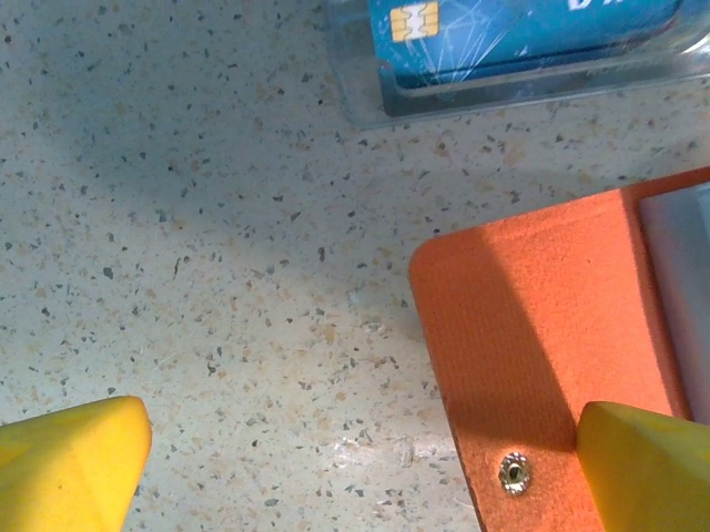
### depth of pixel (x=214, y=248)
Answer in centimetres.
13.8 cm

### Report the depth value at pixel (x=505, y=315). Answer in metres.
0.094 m

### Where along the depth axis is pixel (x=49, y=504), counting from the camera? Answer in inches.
2.6 in

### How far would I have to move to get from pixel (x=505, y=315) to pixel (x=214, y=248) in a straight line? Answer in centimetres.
9.1 cm

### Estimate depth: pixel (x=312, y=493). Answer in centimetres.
13.7 cm

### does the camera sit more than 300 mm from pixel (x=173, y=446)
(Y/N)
N

